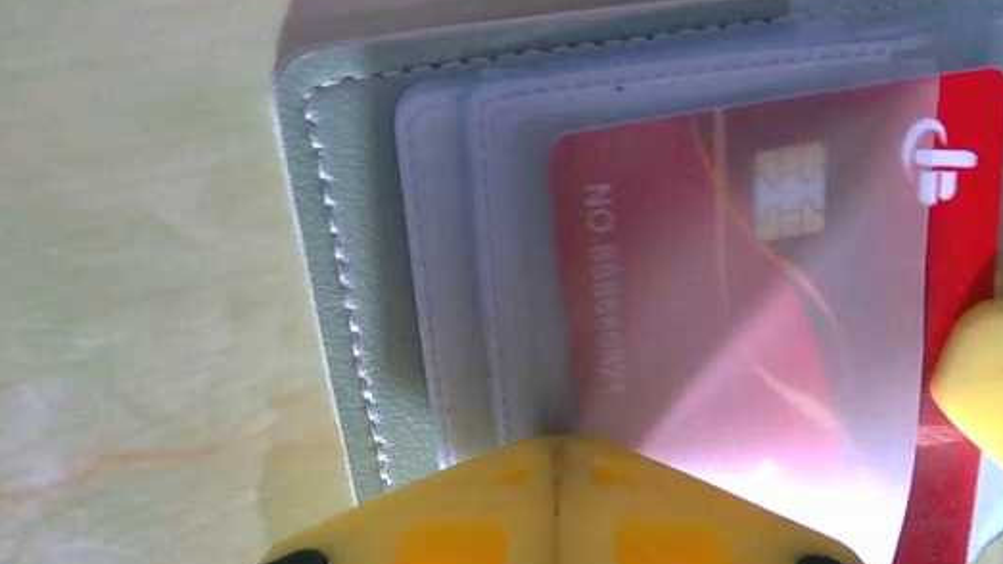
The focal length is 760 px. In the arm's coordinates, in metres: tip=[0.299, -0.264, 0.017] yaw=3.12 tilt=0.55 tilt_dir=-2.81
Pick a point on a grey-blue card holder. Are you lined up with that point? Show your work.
Grey-blue card holder: at (348, 311)
Going straight down, the gripper lands at: (533, 403)
Gap right in the picture ≈ -0.023 m
Gap up in the picture ≈ 0.020 m
Picture right, in the arm's axes = (cos(yaw), sin(yaw)) = (cos(3.12), sin(3.12)) = (-1.000, 0.022)
Picture up, in the arm's axes = (-sin(yaw), cos(yaw)) = (-0.022, -1.000)
Move = gap right × picture right + gap up × picture up = -0.023 × (-1.000, 0.022) + 0.020 × (-0.022, -1.000) = (0.023, -0.021) m
New position = tip + move = (0.299, -0.264) + (0.023, -0.021) = (0.322, -0.285) m
Length of the move = √(0.023² + (-0.021)²) = 0.031 m
Lined up (within 0.02 m)? 0.031 ≥ 0.02, so no
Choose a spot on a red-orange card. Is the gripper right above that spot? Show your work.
Red-orange card: at (741, 290)
Going straight down, the gripper lands at: (533, 403)
Gap right in the picture ≈ 0.018 m
Gap up in the picture ≈ 0.020 m
Picture right, in the arm's axes = (cos(yaw), sin(yaw)) = (cos(3.12), sin(3.12)) = (-1.000, 0.022)
Picture up, in the arm's axes = (-sin(yaw), cos(yaw)) = (-0.022, -1.000)
Move = gap right × picture right + gap up × picture up = 0.018 × (-1.000, 0.022) + 0.020 × (-0.022, -1.000) = (-0.018, -0.020) m
New position = tip + move = (0.299, -0.264) + (-0.018, -0.020) = (0.281, -0.284) m
Length of the move = √((-0.018)² + (-0.020)²) = 0.027 m
Lined up (within 0.02 m)? 0.027 ≥ 0.02, so no
